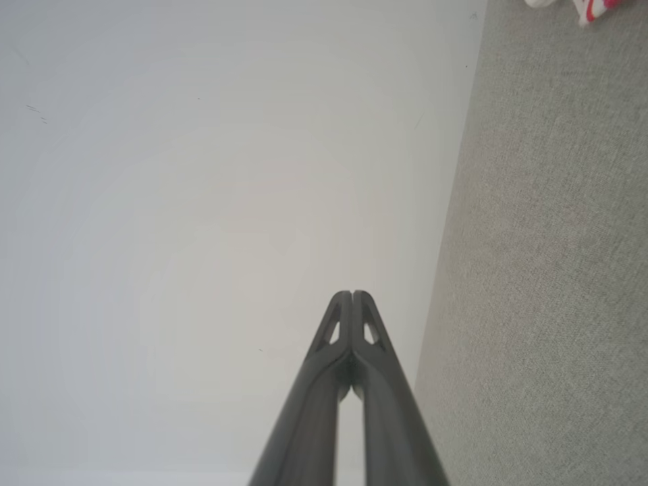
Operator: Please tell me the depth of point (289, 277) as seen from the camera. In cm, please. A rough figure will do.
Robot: I'd estimate 65 cm.
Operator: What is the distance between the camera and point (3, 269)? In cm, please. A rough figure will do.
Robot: 62 cm from the camera.
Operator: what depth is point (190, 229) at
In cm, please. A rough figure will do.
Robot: Looks like 60 cm.
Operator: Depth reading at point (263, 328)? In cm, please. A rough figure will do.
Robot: The camera is 70 cm from point (263, 328).
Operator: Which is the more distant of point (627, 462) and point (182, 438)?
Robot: Point (182, 438) is the farther one.
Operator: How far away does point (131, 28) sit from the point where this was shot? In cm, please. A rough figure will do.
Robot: 45 cm from the camera.
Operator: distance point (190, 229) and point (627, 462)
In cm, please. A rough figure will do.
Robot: 61 cm or so.
